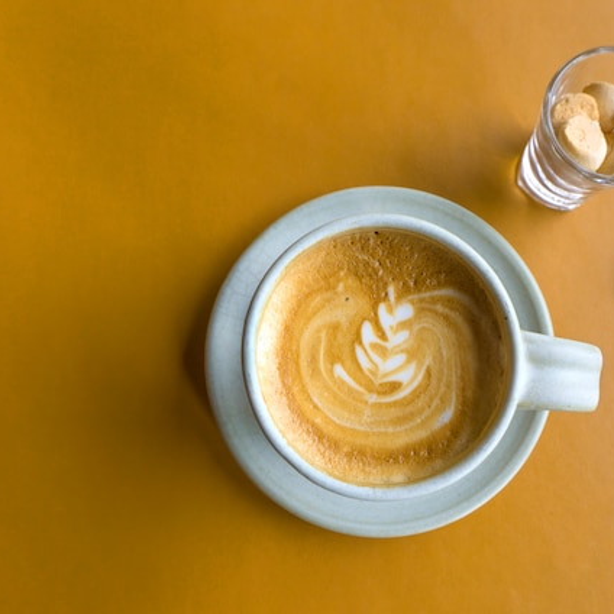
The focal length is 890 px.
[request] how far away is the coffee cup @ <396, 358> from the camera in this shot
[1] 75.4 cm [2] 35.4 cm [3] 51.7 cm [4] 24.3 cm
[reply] 2
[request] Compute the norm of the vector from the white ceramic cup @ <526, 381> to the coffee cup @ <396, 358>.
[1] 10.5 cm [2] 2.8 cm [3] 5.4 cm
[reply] 3
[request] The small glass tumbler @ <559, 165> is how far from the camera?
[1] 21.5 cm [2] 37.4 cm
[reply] 2
